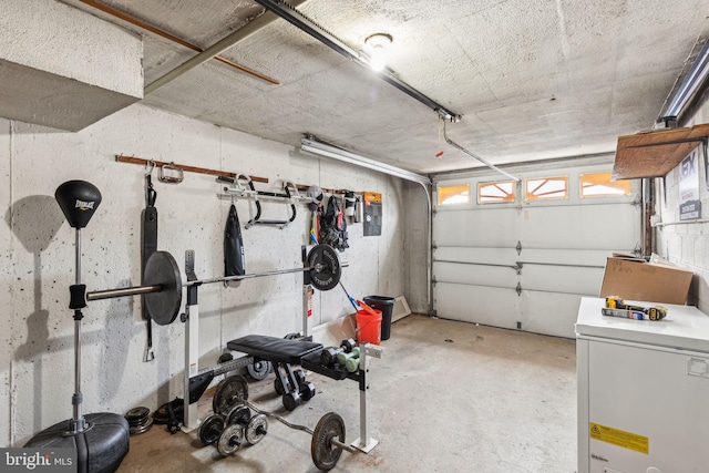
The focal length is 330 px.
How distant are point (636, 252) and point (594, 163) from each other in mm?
1211

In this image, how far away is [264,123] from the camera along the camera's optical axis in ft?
9.78

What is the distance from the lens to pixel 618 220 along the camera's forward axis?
4.16m

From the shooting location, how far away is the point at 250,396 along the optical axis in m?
2.93

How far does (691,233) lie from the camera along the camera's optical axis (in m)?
2.19

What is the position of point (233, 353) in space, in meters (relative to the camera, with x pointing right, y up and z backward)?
(-1.15, -1.11, -3.15)

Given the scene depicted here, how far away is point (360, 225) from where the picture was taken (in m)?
4.80

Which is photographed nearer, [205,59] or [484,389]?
[205,59]

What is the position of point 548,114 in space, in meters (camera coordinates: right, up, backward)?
(1.62, 1.02, -2.78)

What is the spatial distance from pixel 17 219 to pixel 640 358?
339 centimetres

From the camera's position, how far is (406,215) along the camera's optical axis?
5.93 m

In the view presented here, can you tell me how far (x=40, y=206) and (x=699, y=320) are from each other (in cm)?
375

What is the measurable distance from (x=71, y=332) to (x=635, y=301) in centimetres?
370

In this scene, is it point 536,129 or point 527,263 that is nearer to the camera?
point 536,129

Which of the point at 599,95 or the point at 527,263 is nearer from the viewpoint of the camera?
the point at 599,95

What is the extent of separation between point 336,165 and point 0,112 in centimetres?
308

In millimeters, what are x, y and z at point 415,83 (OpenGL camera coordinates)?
(399, 991, -2156)

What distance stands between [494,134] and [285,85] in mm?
2174

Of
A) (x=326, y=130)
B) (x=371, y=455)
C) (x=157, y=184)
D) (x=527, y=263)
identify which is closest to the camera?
(x=371, y=455)

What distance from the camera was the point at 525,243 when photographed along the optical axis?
4.81 metres

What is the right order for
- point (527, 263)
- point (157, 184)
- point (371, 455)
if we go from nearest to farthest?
point (371, 455) < point (157, 184) < point (527, 263)

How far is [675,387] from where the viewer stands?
4.62 ft

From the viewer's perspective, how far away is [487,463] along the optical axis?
2.06 metres
